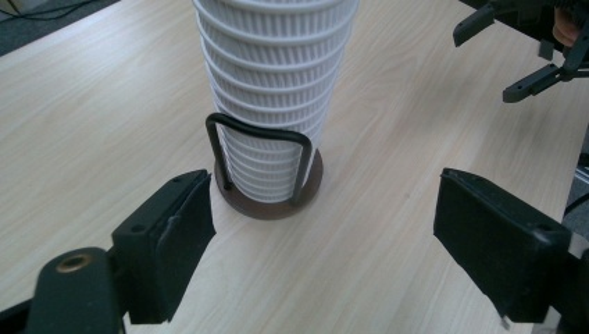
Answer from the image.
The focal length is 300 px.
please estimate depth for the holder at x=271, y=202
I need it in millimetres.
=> About 278 millimetres from the camera.
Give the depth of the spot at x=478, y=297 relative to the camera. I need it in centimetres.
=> Somewhere near 27.2 centimetres.
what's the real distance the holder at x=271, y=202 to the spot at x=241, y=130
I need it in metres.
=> Around 0.113 metres, point to point.
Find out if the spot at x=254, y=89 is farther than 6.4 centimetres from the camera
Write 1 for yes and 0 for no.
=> 1
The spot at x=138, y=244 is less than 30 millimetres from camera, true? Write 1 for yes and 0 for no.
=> 0
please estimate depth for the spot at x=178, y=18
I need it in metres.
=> About 0.404 metres.
